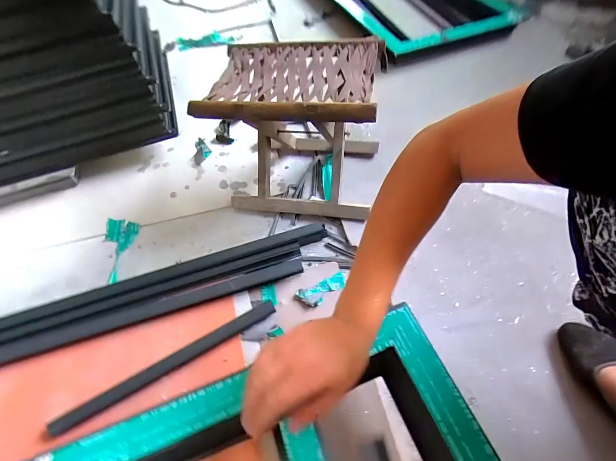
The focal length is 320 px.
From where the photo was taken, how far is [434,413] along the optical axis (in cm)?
36.9

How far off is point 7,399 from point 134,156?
0.585 m

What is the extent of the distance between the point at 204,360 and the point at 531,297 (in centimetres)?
59.3

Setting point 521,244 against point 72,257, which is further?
point 72,257

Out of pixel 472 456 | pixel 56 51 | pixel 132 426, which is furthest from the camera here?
pixel 56 51

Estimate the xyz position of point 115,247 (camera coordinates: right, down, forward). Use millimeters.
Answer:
(-439, 38, 723)

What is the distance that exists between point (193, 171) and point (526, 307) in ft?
2.628

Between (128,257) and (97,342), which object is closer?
(97,342)

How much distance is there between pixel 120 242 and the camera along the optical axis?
732 mm

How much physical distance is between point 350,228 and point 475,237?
252 millimetres

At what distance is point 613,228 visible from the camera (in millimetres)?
250

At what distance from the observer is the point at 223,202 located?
0.781 meters

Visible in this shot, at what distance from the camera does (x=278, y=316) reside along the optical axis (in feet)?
1.903

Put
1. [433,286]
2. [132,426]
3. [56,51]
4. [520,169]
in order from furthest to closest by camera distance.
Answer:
[56,51]
[433,286]
[132,426]
[520,169]

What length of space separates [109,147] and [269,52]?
1.641ft

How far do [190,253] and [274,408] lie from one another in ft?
1.579

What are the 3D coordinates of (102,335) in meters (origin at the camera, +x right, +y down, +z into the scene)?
(-0.378, 0.193, 0.584)

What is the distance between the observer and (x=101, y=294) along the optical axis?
621 mm

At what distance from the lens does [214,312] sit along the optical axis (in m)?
0.597

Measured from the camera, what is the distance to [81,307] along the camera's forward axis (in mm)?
607

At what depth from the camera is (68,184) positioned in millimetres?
825

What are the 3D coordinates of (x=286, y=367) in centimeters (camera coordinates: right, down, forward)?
(-2.0, 13.0, 30.2)

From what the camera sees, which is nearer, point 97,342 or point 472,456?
point 472,456
